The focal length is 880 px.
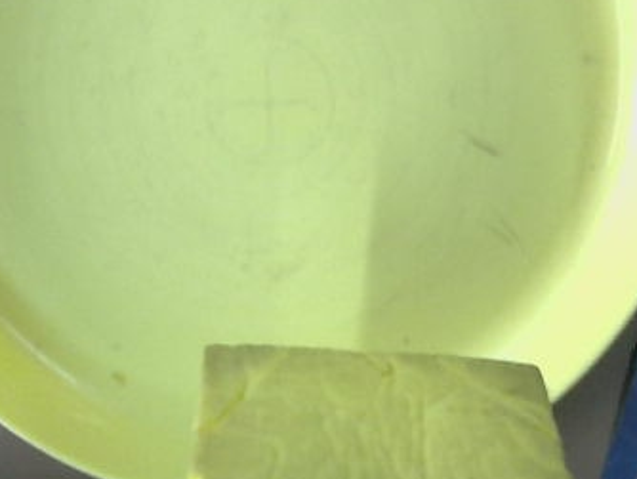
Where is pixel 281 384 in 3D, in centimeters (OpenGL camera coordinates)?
(-0.6, -2.4, -14.6)

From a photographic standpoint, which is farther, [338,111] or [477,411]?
[338,111]

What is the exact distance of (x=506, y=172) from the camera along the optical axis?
0.206 metres

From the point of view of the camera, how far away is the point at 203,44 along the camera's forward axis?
0.195m

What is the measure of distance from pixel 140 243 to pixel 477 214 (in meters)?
0.080

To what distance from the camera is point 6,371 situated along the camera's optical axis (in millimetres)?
201

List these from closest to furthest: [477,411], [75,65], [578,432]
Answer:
[477,411], [75,65], [578,432]

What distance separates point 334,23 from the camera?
195 millimetres

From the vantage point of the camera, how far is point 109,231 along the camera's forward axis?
8.09 inches

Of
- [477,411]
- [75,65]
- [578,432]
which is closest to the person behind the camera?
[477,411]

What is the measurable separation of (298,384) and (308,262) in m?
0.066

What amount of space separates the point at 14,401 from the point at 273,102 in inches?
3.55

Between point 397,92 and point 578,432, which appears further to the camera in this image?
point 578,432

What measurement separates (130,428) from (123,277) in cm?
3.6

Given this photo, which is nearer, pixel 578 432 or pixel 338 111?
pixel 338 111

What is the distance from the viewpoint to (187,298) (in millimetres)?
211

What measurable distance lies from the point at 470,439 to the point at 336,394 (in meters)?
0.023

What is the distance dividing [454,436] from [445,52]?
0.309 ft

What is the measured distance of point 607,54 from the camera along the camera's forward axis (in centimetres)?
19.8

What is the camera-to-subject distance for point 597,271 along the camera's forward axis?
0.675 ft

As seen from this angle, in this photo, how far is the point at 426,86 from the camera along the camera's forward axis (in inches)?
7.87

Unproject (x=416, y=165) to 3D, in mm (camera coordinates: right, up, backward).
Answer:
(23, 17, -205)

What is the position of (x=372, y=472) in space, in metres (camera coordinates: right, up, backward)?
(0.008, -0.034, -0.129)
